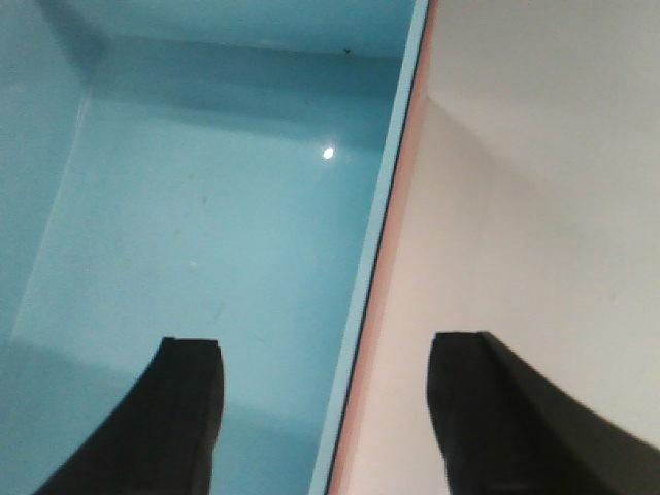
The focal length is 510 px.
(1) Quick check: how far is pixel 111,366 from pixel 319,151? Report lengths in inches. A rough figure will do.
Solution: I'd say 7 inches.
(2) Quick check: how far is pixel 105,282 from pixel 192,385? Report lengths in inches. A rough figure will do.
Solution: I'd say 10 inches.
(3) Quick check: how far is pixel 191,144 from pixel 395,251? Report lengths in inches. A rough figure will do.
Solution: I'd say 6 inches.
